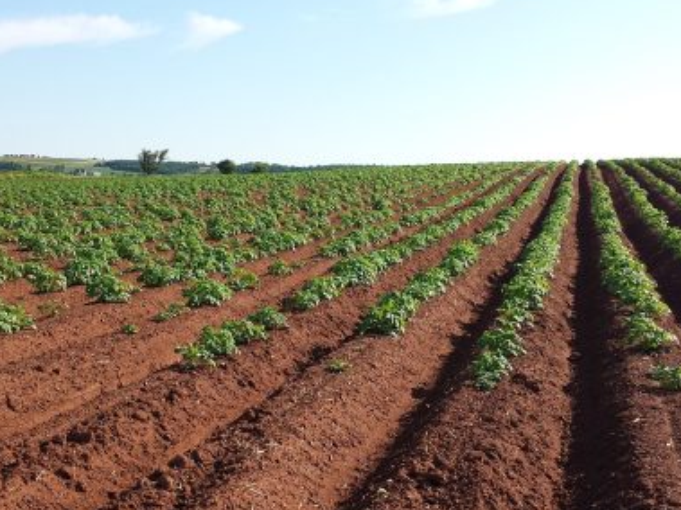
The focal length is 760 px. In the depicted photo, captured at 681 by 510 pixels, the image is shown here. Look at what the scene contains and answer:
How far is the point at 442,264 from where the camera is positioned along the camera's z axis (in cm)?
2061

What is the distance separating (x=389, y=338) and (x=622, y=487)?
6181 millimetres

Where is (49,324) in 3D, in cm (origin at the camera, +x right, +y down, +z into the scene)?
(-570, 135, 1456)

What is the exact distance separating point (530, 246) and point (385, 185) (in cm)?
3485

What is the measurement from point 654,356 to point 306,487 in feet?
24.5

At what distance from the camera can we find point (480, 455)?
884cm

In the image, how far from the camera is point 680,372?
11449 millimetres

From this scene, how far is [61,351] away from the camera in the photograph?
12.5m

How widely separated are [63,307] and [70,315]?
0.62m

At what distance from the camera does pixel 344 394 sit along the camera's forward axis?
10.9 m

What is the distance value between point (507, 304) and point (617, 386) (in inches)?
189

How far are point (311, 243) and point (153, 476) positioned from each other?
20.8 meters

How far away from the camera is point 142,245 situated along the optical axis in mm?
26809

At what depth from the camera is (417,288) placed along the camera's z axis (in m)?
17.1

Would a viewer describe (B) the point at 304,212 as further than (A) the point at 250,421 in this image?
Yes

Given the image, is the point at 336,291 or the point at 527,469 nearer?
the point at 527,469

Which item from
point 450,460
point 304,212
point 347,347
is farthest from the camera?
point 304,212

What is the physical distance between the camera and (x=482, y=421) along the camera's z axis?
32.7ft

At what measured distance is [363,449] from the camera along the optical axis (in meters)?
9.64

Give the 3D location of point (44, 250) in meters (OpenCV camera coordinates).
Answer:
(-9.60, -0.15, 24.15)

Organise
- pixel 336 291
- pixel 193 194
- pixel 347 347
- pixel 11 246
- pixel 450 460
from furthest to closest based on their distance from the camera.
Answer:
1. pixel 193 194
2. pixel 11 246
3. pixel 336 291
4. pixel 347 347
5. pixel 450 460

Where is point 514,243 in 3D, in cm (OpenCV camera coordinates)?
(633, -41, 2795)
